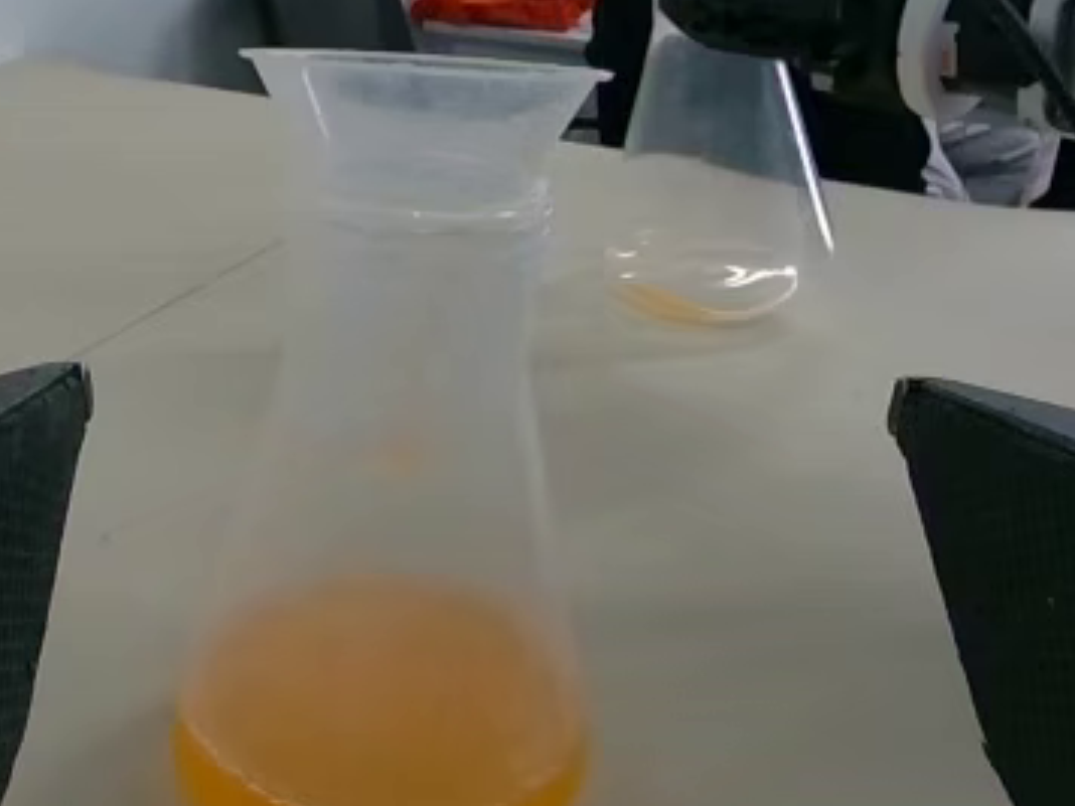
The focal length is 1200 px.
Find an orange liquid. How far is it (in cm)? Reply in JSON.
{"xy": [454, 771], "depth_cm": 23.2}
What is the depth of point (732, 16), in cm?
40.5
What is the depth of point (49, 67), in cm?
88.8
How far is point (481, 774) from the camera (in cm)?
23.3
